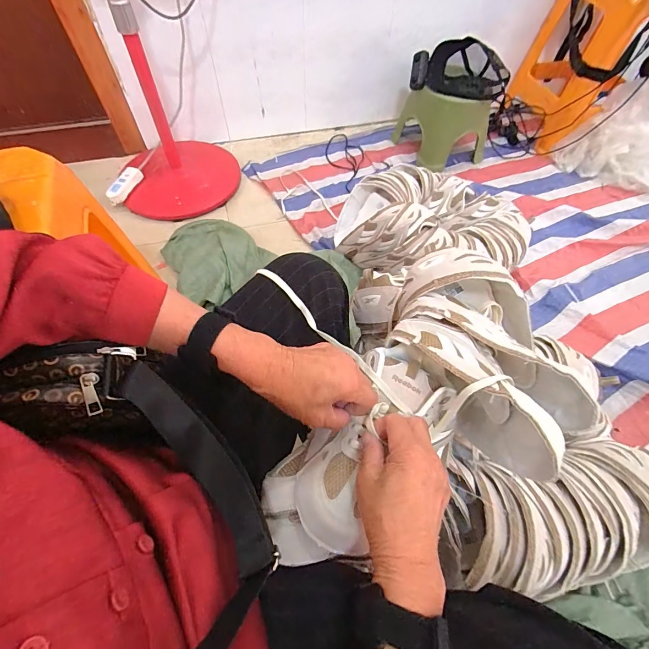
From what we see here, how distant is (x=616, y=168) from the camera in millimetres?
1253

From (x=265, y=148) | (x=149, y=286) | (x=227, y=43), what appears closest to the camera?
(x=149, y=286)

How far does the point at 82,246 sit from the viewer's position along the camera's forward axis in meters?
0.283

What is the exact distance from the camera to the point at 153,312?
0.949ft

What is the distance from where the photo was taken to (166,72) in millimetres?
1189

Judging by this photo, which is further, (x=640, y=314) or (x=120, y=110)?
(x=120, y=110)

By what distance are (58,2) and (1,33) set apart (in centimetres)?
32.6

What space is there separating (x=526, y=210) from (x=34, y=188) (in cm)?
126.7

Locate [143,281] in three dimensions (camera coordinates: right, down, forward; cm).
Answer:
(-15.5, -3.6, 29.9)

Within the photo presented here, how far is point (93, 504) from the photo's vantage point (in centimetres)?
20.9

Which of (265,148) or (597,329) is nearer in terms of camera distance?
(597,329)

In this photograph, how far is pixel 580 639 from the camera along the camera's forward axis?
0.893 ft

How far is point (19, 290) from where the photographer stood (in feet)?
0.782

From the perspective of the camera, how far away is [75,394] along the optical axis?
0.266m

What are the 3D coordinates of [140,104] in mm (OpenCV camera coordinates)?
(-688, -824, 1308)

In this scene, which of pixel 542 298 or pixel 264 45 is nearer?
pixel 542 298

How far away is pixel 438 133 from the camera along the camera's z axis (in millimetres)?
1247

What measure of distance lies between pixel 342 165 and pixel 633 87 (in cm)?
97.4

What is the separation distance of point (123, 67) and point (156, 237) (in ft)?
2.083

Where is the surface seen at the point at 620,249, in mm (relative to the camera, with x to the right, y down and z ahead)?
(916, -232, 1082)

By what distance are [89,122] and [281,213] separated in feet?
3.674

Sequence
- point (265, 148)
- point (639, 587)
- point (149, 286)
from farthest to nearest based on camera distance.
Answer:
1. point (265, 148)
2. point (639, 587)
3. point (149, 286)

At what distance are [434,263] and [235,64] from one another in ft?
3.897
